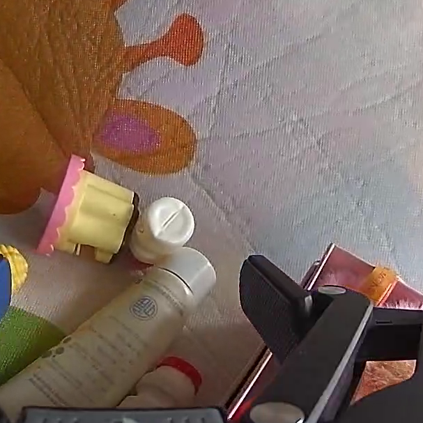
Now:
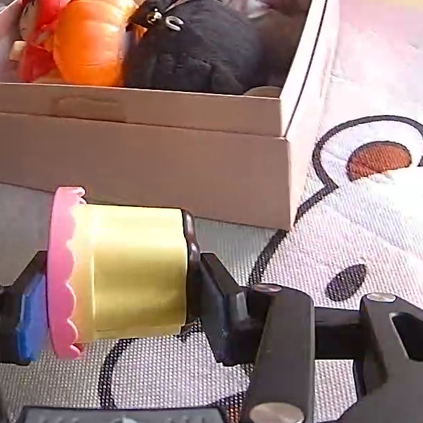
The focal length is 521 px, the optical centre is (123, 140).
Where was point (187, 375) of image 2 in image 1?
out of view
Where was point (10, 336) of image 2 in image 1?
on the gripper
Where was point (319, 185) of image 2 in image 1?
out of view
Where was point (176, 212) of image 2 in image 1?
out of view
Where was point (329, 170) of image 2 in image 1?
out of view
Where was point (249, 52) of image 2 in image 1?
out of view
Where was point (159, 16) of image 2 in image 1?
out of view
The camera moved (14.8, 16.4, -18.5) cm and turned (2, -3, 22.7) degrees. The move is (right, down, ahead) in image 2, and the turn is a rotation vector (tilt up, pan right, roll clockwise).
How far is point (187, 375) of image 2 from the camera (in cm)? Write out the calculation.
Same point in image 1: out of view, so can't triangulate
Estimated depth ≈ 17.5 cm
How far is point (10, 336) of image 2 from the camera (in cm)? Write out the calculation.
Same point in image 1: it moves with the camera, so can't triangulate
Estimated depth ≈ 9.3 cm
